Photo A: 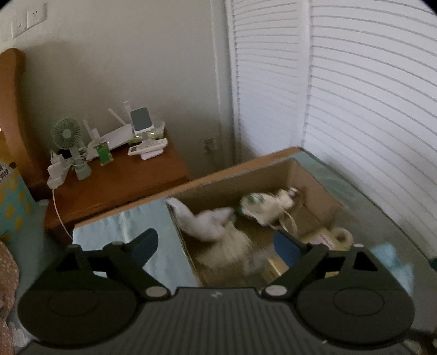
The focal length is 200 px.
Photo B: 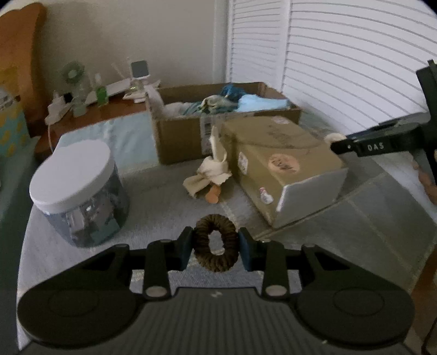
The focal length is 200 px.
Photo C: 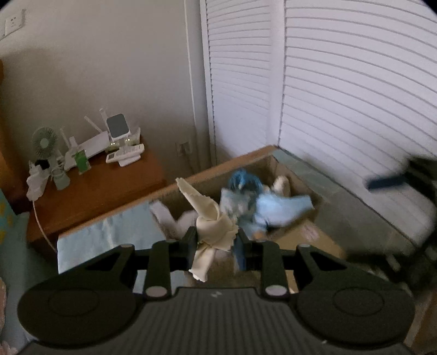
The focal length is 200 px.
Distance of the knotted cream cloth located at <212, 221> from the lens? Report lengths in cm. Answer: The knotted cream cloth located at <212, 221> sits about 13.3 cm away.
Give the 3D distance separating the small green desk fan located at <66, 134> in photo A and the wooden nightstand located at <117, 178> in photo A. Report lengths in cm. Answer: Somewhere around 22.5 cm.
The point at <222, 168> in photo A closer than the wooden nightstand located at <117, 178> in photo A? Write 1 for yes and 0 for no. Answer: 0
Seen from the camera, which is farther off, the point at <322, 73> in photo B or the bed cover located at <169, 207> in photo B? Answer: The point at <322, 73> in photo B, it's more distant.
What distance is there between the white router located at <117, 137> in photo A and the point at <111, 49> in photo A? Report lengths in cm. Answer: The distance is about 35.3 cm.
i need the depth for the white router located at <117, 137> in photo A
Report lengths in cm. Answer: 67.6 cm, roughly.
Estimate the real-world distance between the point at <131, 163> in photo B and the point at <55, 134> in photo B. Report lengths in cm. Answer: It comes to 46.3 cm.
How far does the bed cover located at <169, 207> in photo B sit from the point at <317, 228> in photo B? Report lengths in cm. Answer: approx 15.8 cm
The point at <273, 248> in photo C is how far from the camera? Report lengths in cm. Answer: 9.2 cm, roughly.
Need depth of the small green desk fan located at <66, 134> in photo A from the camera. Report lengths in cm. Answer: Depth: 49.2 cm.
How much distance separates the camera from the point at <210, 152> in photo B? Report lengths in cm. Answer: 27.8 cm from the camera.
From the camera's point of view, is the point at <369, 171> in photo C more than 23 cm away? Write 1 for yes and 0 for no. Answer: 1
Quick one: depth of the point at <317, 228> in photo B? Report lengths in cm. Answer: 19.0 cm from the camera.
